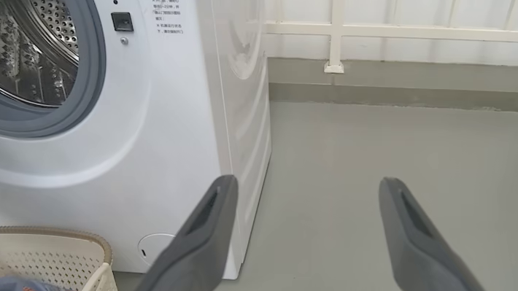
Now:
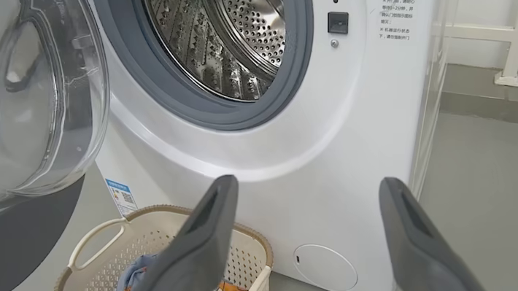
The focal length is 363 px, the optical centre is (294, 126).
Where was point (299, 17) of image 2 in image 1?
[85, 19]
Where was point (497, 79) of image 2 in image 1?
[326, 68]
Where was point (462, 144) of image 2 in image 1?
[303, 126]
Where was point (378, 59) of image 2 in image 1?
[161, 52]
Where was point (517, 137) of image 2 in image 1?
[347, 115]
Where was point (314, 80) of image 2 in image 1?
[114, 77]
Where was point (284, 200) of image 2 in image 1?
[112, 197]
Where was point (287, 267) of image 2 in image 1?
[131, 262]
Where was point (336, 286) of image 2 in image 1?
hidden
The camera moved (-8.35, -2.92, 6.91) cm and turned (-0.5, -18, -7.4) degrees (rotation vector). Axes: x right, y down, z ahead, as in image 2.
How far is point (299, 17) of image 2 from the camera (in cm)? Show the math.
Match in image 1: (85, 19)
Lens distortion: small
Without the rotation = (85, 19) rotated by (0.5, 18, 7.4) degrees = (230, 11)
Disparity in x = 230 − 299 = -69 px
Pixels from centre = 230 − 294 = -64 px
Depth = (focal length × move right − pixels from centre × move ahead) ÷ disparity = (363 × (-8.35) − (-64) × 6.91) ÷ (-69) = (-3031.05 − (-442.24)) ÷ (-69) = -2588.81 ÷ (-69) = 37.5 cm
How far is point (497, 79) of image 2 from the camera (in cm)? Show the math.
Match in image 1: (326, 68)
Lens distortion: small
Without the rotation = (326, 68) rotated by (0.5, 18, 7.4) degrees = (457, 72)
Disparity in x = 457 − 497 = -40 px
Pixels from centre = 457 − 294 = 163 px
Depth = (focal length × move right − pixels from centre × move ahead) ÷ disparity = (363 × (-8.35) − 163 × 6.91) ÷ (-40) = (-3031.05 − 1126.33) ÷ (-40) = -4157.38 ÷ (-40) = 103.9 cm
